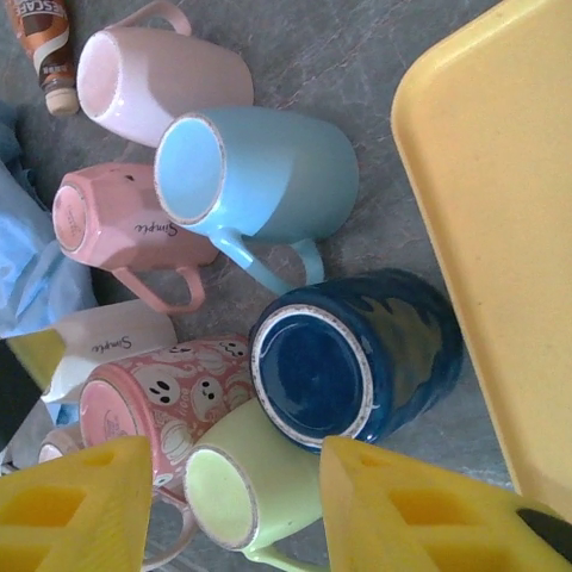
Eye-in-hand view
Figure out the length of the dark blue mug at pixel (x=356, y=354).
Approx. 11.5cm.
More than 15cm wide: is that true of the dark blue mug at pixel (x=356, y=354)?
No.
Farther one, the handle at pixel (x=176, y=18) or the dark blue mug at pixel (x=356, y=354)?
The handle.
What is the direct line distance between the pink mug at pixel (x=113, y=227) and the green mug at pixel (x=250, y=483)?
Approx. 17.6cm.
